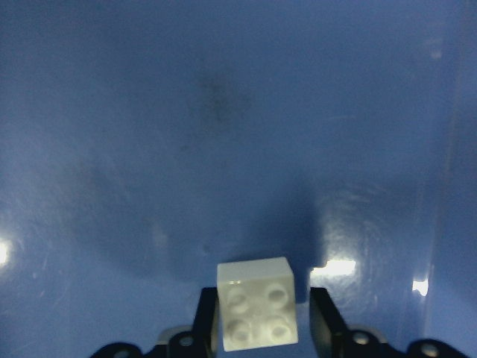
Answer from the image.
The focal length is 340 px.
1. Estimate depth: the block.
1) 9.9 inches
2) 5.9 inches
2
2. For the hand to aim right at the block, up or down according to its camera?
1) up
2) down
1
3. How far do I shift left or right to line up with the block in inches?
left by 0.2 inches
